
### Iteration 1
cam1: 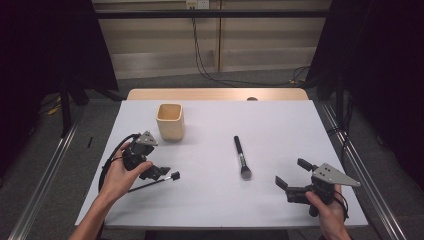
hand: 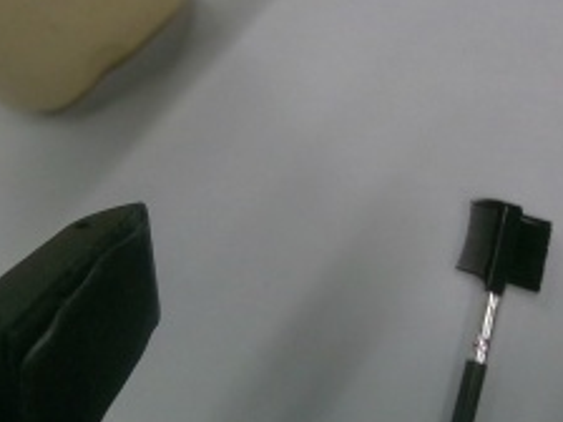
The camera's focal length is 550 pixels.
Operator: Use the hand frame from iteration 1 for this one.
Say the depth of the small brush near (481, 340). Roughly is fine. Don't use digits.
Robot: six inches

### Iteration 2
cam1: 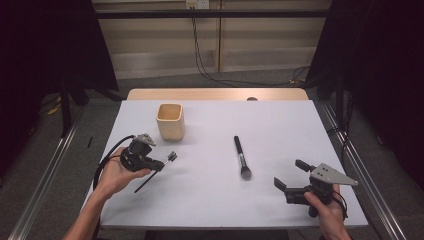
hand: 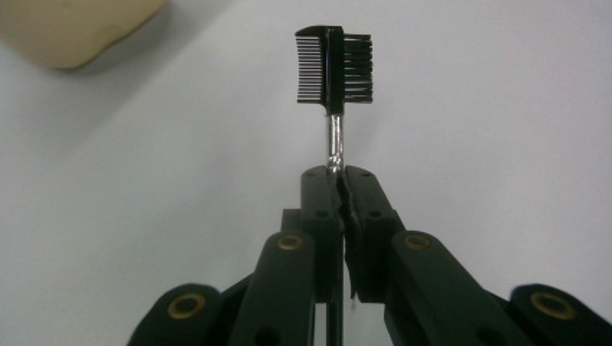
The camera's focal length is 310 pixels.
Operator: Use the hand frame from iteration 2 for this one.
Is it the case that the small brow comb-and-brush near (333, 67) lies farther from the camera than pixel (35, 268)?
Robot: no
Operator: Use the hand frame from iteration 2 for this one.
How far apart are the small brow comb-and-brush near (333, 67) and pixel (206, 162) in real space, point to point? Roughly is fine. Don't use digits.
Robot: three inches

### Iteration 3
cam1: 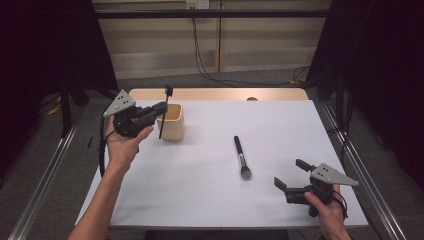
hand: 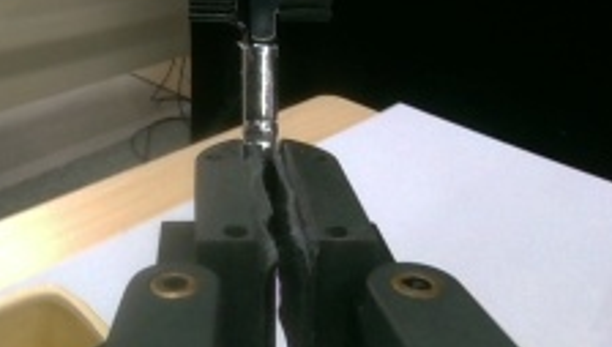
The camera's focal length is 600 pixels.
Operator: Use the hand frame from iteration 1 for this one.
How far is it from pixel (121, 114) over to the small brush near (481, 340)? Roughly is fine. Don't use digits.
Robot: six inches
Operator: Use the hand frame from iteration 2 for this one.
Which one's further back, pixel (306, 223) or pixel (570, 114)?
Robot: pixel (570, 114)
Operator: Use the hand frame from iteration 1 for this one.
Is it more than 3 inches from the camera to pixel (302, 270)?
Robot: yes
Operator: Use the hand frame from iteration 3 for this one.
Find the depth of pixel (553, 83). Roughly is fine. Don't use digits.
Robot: forty-seven inches
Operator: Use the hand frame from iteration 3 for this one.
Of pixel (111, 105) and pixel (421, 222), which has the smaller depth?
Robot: pixel (421, 222)
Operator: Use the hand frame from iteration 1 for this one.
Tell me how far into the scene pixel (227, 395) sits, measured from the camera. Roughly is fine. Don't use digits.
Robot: six inches
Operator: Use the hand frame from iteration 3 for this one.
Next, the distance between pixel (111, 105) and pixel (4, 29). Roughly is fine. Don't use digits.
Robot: twenty-two inches
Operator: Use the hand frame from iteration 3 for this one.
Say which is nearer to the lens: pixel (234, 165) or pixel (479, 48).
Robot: pixel (234, 165)
